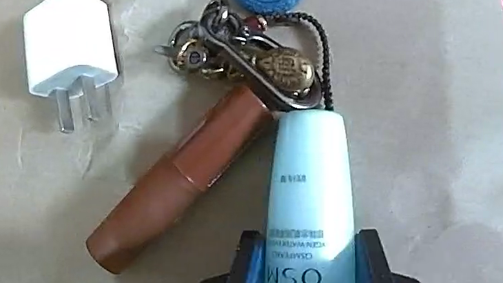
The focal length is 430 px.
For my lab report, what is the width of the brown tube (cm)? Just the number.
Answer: 1.7
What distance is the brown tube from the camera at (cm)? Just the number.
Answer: 12.0
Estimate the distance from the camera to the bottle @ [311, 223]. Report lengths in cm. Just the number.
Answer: 11.1
